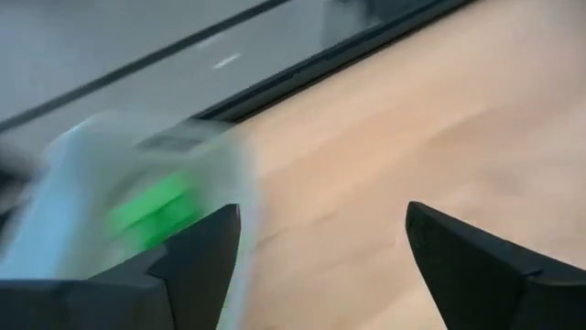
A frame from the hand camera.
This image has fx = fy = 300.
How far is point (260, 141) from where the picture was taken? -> Approx. 28.0 centimetres
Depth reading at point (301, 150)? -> Approx. 27.5 centimetres
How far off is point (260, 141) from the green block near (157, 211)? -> Approx. 10.8 centimetres
